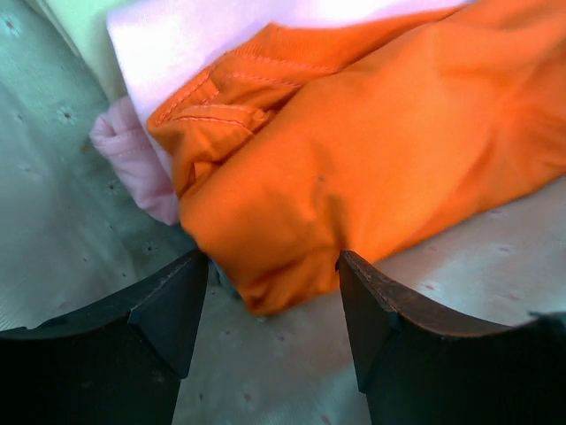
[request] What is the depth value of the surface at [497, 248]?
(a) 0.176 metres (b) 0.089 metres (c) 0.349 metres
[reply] a
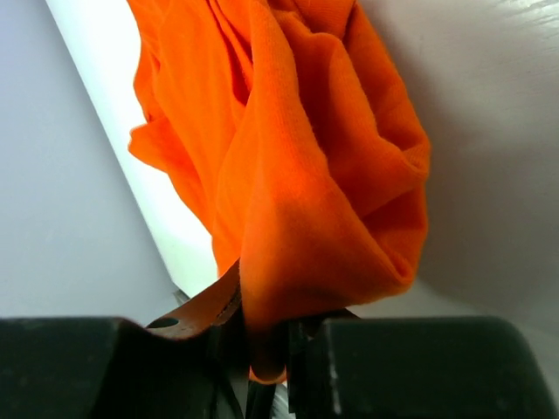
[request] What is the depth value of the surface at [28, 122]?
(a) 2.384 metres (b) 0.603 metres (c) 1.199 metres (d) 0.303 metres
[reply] b
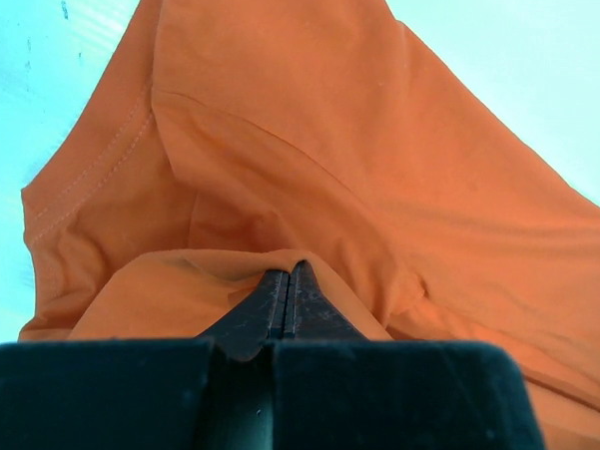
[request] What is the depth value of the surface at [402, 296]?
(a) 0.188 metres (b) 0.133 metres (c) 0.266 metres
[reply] c
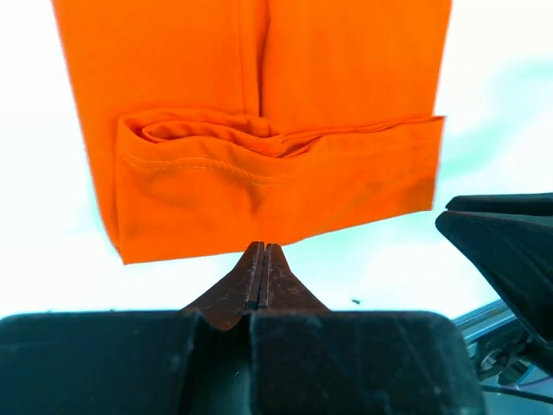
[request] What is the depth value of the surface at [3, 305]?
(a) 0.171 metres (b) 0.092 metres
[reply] a
